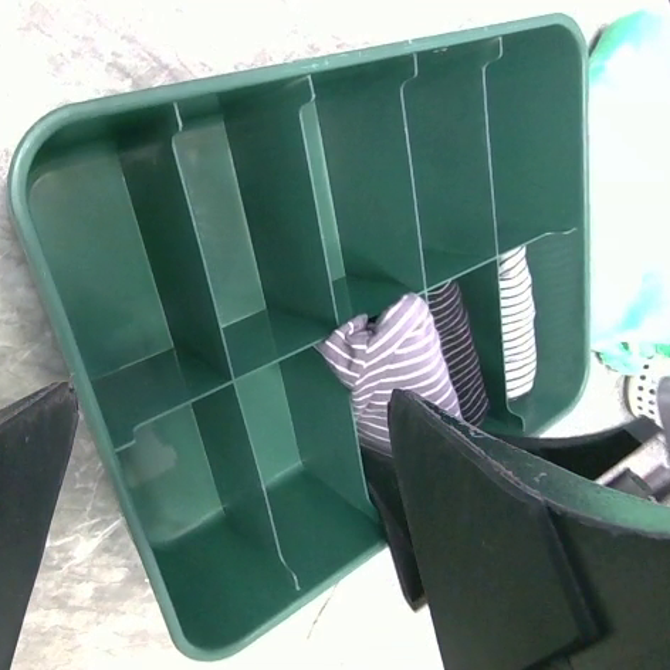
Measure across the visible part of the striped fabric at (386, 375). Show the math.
Actual span ≈ 4.8 cm
Edge pixels: (352, 392), (440, 351)
Span in the image = sqrt((440 - 352)^2 + (392 - 351)^2) = 97 px
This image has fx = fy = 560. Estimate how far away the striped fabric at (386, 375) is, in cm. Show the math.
Depth = focal length * actual span / span in the image = 560 * 4.8 / 97 = 27.7 cm
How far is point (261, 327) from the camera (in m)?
0.297
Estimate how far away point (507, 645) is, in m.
0.081
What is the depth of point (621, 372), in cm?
55.6
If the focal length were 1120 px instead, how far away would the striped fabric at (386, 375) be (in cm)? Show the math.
Depth = focal length * actual span / span in the image = 1120 * 4.8 / 97 = 55.4 cm
